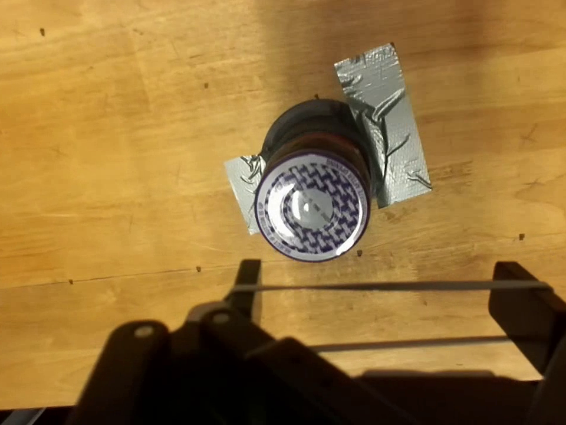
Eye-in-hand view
Of the two, the spot at pixel x=161, y=255 and the spot at pixel x=548, y=172, the one nearest the camera is the spot at pixel x=548, y=172.
Of the two, the spot at pixel x=499, y=28 and the spot at pixel x=328, y=185, the one nearest the camera is the spot at pixel x=328, y=185.
Of the two, the spot at pixel x=285, y=182 and the spot at pixel x=435, y=328, the one nearest the camera is the spot at pixel x=285, y=182.
Going straight from the spot at pixel x=285, y=182 to the spot at pixel x=548, y=172 covers 24.7 cm.
In camera coordinates, the spot at pixel x=285, y=149 has a depth of 25.5 cm.
The distance separating the spot at pixel x=285, y=149 and the spot at pixel x=499, y=28 is roughly 20.5 cm.
